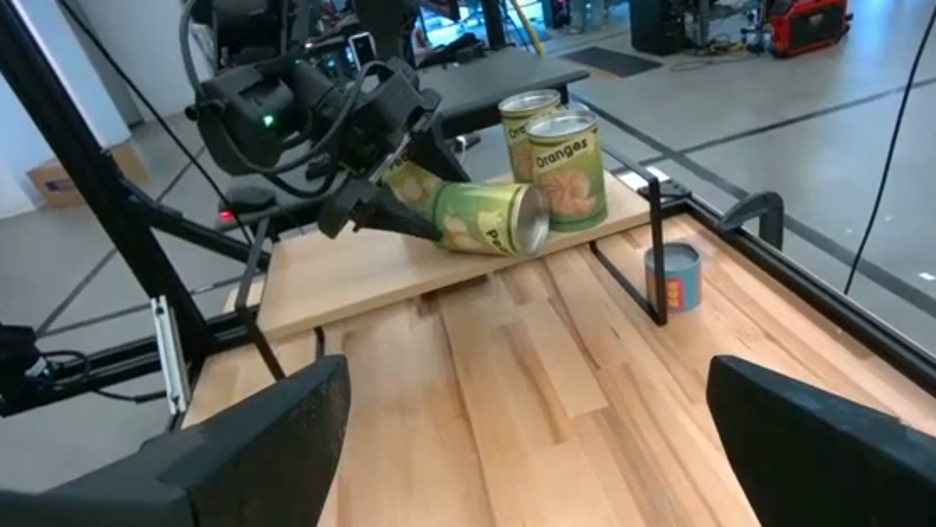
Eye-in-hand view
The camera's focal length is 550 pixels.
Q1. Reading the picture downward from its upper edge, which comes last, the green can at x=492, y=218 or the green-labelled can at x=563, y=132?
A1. the green can

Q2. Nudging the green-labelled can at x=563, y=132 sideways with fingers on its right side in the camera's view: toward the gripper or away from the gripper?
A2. toward the gripper

